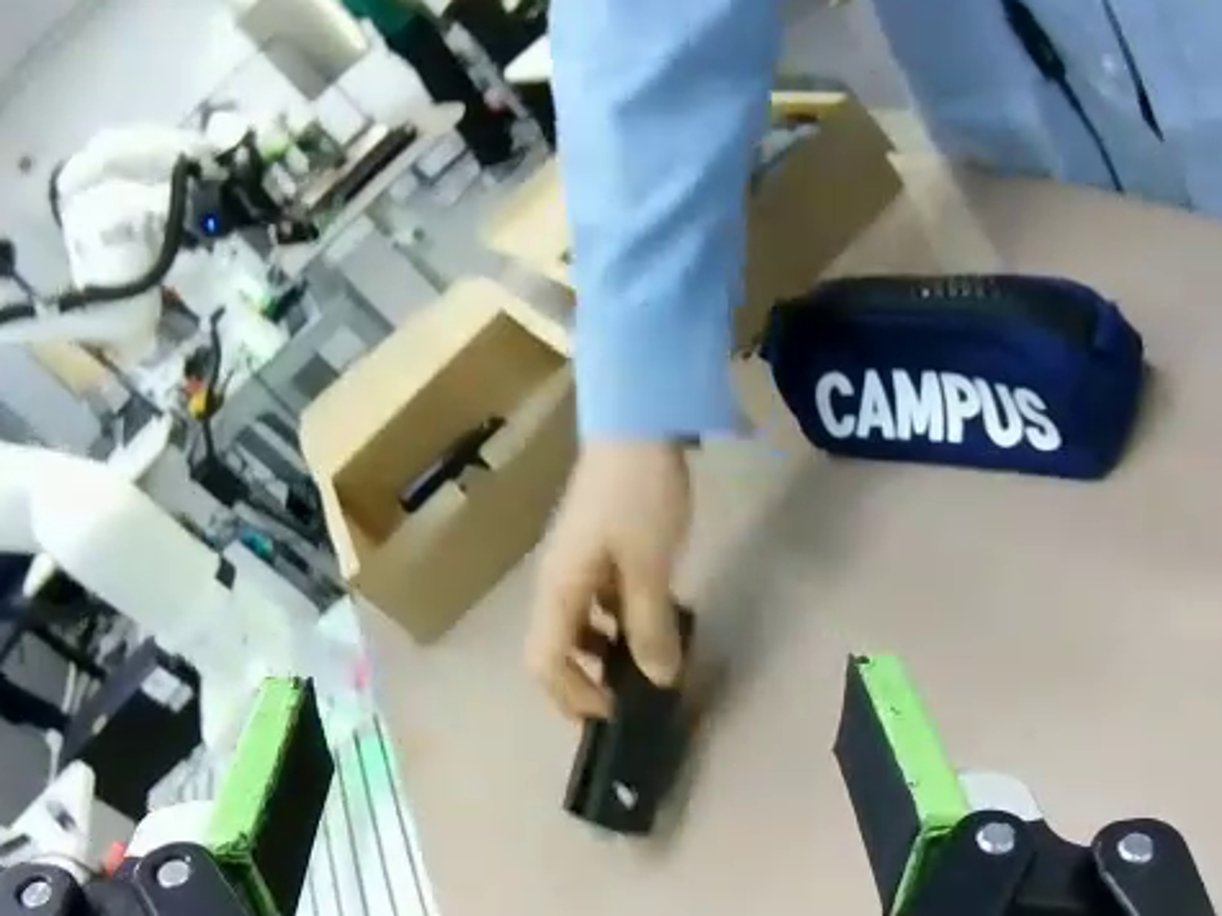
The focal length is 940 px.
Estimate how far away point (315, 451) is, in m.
0.874
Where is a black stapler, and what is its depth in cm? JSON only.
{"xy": [631, 757], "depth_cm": 43.7}
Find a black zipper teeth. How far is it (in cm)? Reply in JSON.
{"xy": [1048, 307], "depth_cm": 37.9}
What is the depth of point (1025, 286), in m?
0.393
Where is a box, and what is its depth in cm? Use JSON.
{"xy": [464, 364], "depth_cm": 81.5}
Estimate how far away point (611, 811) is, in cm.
42.5
